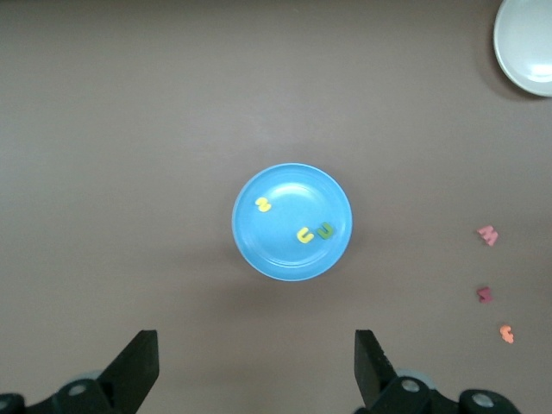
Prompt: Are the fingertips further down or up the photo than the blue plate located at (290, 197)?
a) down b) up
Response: a) down

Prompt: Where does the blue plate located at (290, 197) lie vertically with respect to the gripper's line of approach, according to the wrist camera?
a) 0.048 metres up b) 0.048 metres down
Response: a) 0.048 metres up

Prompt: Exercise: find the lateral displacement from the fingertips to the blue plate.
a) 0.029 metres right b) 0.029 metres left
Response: a) 0.029 metres right

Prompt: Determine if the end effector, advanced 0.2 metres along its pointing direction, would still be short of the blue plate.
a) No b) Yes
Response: b) Yes

